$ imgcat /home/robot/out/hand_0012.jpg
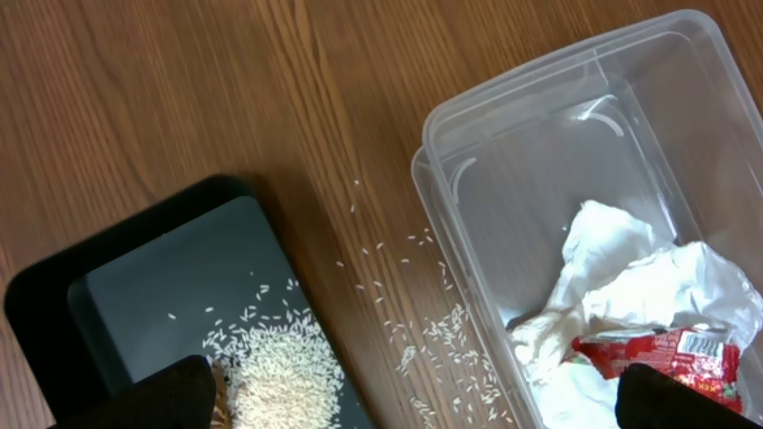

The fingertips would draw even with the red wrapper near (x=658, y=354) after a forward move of 154 mm.
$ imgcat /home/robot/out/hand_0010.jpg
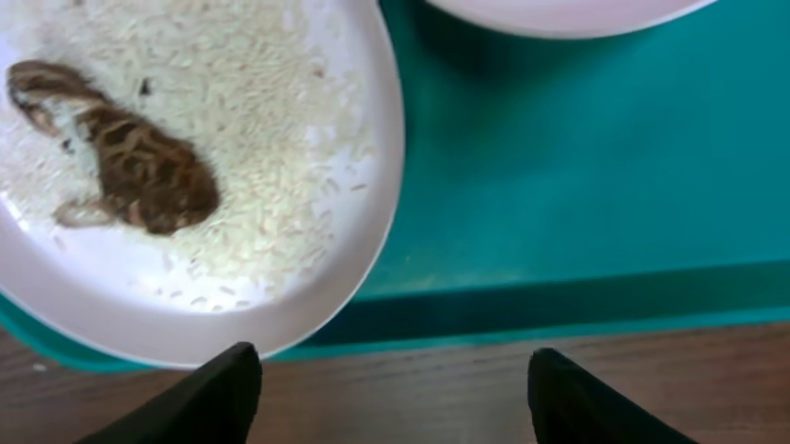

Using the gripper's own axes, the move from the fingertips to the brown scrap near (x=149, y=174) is 76 mm to the left, 32 mm up and 47 mm forward.
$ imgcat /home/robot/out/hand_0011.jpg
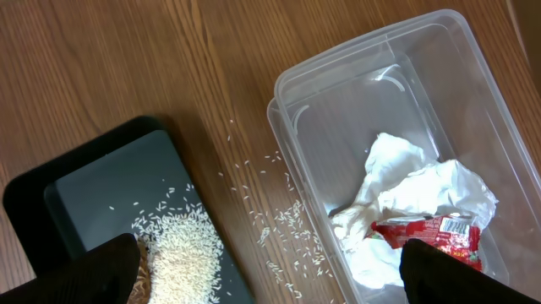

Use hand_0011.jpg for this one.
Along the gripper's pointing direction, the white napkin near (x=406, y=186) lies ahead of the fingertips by 179 mm.
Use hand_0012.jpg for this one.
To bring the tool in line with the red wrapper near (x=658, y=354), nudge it right.
